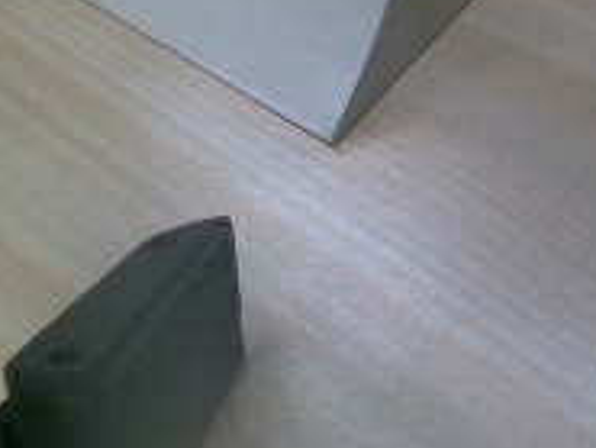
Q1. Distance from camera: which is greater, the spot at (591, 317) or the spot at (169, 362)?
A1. spot at (591, 317)

